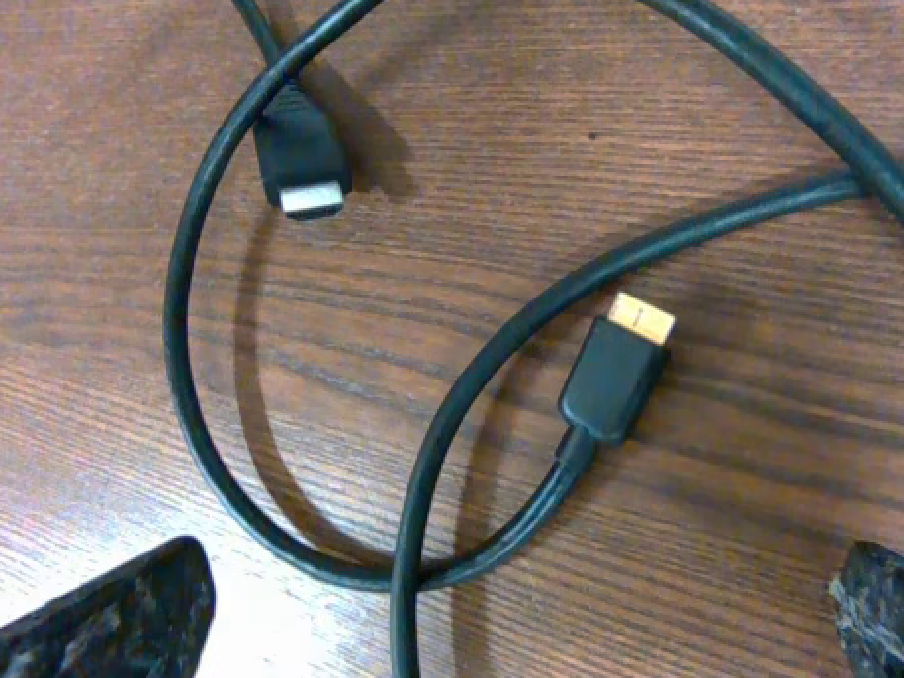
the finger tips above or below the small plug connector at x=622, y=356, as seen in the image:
Below.
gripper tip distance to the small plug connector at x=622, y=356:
47 mm.
